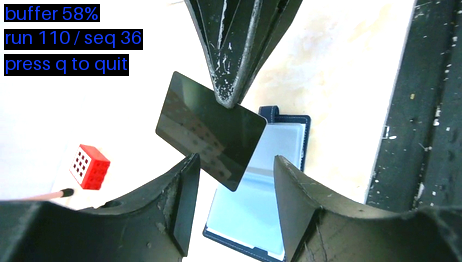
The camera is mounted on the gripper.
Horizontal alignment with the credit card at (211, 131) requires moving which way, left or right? Left.
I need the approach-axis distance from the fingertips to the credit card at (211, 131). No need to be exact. Approx. 20 mm.
